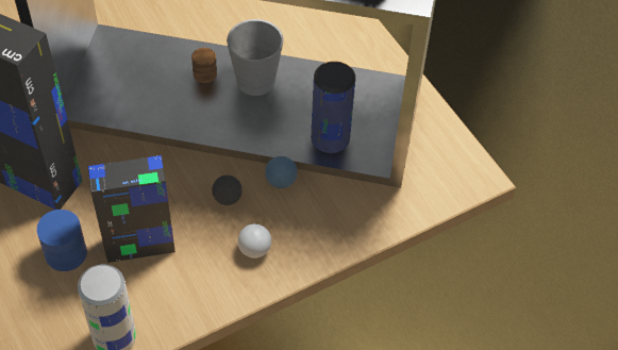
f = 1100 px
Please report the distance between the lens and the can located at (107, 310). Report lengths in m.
Approximately 1.22 meters
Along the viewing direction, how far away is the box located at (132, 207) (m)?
Approximately 1.30 meters
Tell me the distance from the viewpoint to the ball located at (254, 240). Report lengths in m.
Approximately 1.37 meters
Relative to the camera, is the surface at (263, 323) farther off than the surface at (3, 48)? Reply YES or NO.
YES
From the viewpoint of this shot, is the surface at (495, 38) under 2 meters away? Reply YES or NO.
NO
